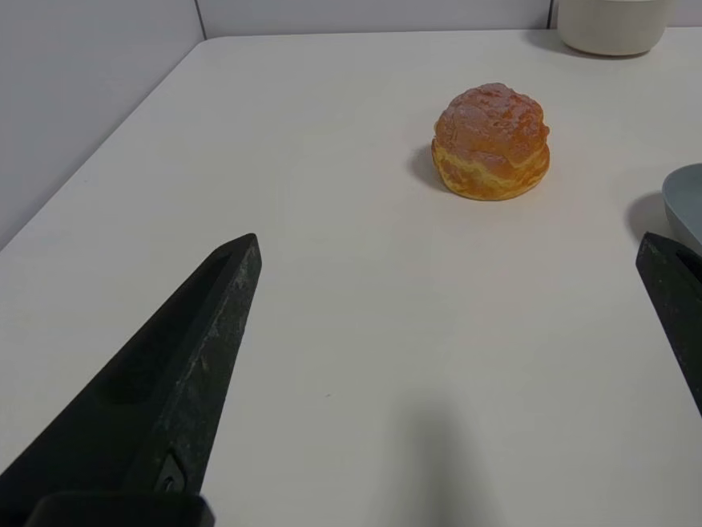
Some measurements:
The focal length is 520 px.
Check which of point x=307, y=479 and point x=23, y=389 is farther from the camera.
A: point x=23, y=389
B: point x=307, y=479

A: point x=23, y=389

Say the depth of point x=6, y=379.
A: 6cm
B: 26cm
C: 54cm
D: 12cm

B: 26cm

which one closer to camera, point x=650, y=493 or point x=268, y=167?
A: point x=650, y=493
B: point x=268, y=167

A: point x=650, y=493

